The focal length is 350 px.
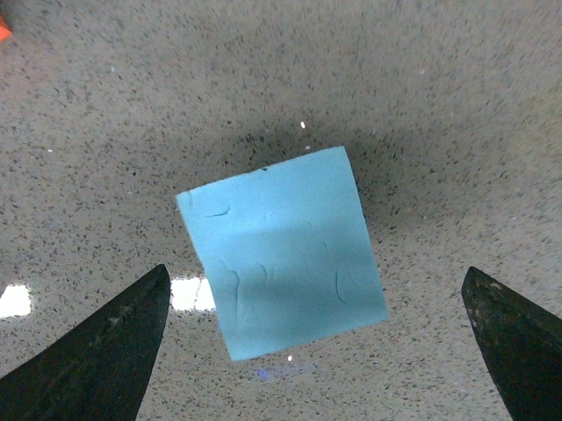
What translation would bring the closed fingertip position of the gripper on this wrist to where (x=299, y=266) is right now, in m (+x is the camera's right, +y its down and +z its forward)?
(-0.004, -0.002, 0.014)

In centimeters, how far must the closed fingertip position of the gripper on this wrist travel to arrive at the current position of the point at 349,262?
2.1

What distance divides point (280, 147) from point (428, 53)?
0.120 meters

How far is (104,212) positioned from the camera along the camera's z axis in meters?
0.229

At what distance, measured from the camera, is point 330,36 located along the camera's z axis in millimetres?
233

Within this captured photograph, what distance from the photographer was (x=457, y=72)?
237 mm

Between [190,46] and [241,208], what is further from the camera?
[190,46]

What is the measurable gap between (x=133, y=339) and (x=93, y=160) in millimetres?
185

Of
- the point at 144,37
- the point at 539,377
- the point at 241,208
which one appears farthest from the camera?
the point at 144,37

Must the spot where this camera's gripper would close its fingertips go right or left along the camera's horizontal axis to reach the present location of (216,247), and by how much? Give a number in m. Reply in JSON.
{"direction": "left", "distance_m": 0.031}

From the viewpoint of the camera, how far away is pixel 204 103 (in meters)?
0.231

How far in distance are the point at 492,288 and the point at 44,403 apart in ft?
0.321

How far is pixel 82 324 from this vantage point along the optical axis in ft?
0.242

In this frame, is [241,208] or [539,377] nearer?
[539,377]

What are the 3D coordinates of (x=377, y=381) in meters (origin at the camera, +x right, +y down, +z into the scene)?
(0.067, 0.115, 0.241)

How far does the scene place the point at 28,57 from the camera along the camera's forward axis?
224 millimetres

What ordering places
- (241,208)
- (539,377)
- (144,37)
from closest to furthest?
(539,377), (241,208), (144,37)

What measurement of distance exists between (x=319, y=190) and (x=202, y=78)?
153 mm

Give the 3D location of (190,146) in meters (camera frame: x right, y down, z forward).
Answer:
(-0.059, -0.045, 0.231)

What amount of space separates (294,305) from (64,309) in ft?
0.621

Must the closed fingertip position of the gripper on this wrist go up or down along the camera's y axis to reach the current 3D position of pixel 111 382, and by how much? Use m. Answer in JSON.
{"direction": "down", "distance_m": 0.016}

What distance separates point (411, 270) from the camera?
0.239 metres

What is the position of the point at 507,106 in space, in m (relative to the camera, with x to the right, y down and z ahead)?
(0.157, -0.075, 0.239)

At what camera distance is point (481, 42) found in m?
0.237

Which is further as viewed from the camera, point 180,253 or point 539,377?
point 180,253

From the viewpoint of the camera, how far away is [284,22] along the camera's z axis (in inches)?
9.11

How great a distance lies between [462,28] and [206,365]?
0.288 meters
